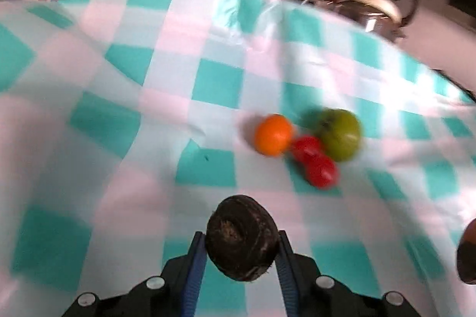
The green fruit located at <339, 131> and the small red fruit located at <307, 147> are 4.2 cm apart.
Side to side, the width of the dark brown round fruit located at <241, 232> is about 3.7 cm.
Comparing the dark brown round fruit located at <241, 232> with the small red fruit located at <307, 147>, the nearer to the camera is the dark brown round fruit.
